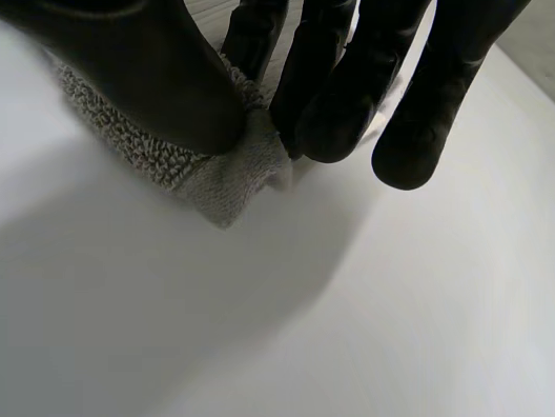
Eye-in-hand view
Query: The surface at <536, 56> from the surface at <543, 68>, distance?
A. 41 millimeters
B. 19 millimeters
C. 88 millimeters
Result: B.
Query: Estimate the camera's range to the surface at <531, 106>.
A. 493 millimeters
B. 1031 millimeters
C. 236 millimeters
Result: A.
Query: Need depth of the surface at <536, 56> from the camera.
A. 342 millimeters
B. 533 millimeters
Result: B.
Query: Find out if the surface at <548, 36> is farther than 1100 millimeters from the camera
A. No
B. Yes
Result: A.
Query: How far into the scene is the surface at <534, 108>, counting from the camera?
A. 240 millimeters
B. 116 millimeters
C. 495 millimeters
D. 56 millimeters
Result: C.
Query: How far away from the viewer does the surface at <543, 68> sit?
A. 535 millimeters
B. 317 millimeters
Result: A.
Query: I need the actual distance from the surface at <534, 108> to the surface at <548, 36>, not the on-screen one.
A. 106 millimeters
B. 233 millimeters
C. 49 millimeters
Result: A.
